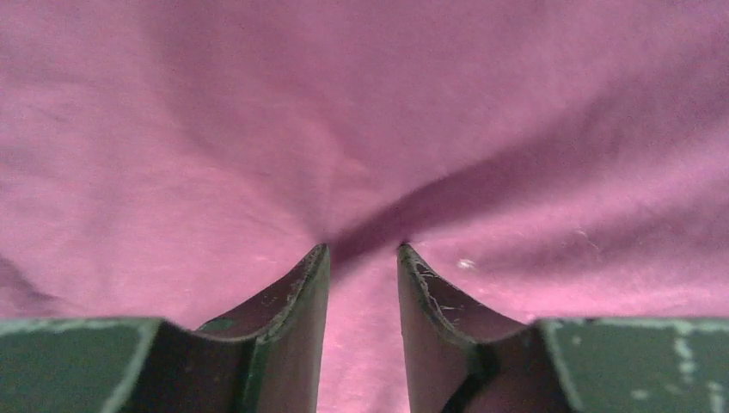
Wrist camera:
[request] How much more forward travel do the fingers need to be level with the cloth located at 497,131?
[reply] Something like 1.9 cm.
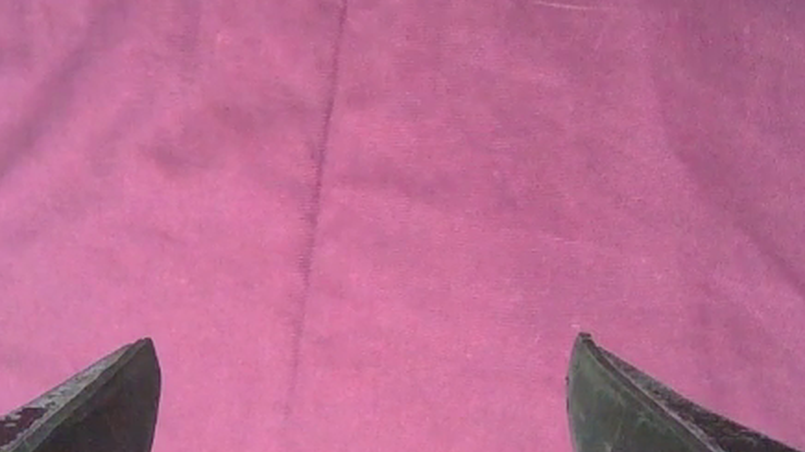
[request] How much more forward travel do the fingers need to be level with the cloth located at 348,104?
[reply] Something like 13.6 cm.
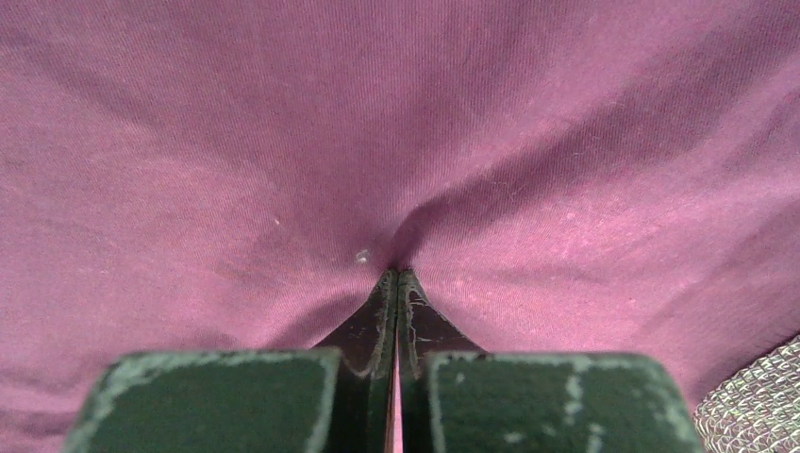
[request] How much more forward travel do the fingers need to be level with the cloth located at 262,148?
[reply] Something like 0.8 cm.
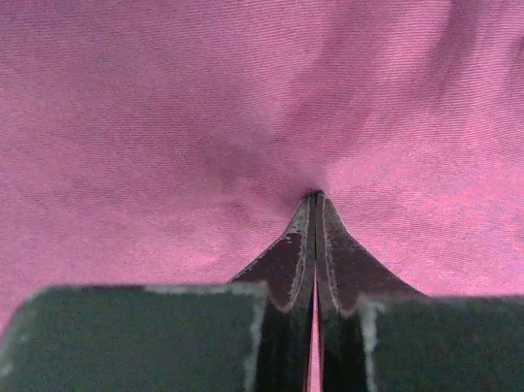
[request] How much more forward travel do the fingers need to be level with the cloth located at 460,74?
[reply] Something like 2.1 cm.
